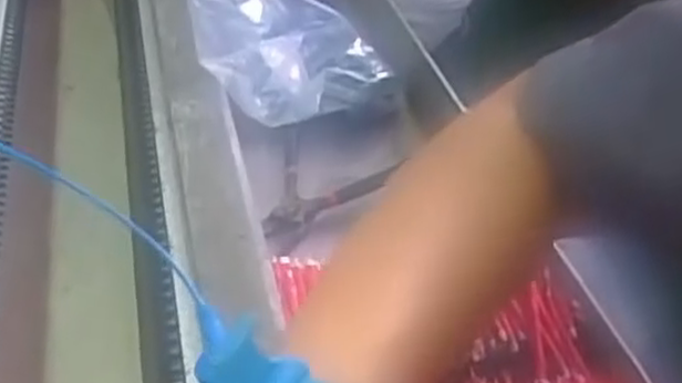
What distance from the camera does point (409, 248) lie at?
31.1 cm

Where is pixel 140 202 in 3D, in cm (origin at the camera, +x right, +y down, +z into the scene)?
(-12.5, 0.7, 51.5)

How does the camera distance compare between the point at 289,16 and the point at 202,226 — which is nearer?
the point at 202,226

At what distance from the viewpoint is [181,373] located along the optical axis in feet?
1.245

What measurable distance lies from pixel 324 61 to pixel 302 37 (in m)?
0.029

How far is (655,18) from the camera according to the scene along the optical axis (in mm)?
324

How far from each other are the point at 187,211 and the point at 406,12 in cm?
78.3

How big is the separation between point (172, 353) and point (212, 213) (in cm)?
8.5

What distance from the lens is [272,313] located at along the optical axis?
0.399 meters

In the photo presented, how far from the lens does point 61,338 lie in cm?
52.4

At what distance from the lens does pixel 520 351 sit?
42.3 cm

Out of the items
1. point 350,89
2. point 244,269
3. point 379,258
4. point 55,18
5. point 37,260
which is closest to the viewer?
point 379,258

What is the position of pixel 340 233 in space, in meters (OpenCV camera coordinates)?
(-0.001, 0.028, 0.565)

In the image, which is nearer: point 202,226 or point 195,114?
point 202,226

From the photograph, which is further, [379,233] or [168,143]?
[168,143]

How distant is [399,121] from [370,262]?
13.48 inches

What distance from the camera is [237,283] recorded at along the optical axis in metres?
0.414

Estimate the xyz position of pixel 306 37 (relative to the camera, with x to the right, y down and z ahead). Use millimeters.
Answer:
(-28, -123, 664)

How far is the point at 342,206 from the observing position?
1.813 ft

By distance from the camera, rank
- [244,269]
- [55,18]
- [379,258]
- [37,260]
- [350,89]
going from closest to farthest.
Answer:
[379,258], [244,269], [37,260], [350,89], [55,18]

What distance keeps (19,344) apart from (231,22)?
10.10 inches

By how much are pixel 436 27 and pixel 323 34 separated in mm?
596

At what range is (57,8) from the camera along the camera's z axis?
0.814 m
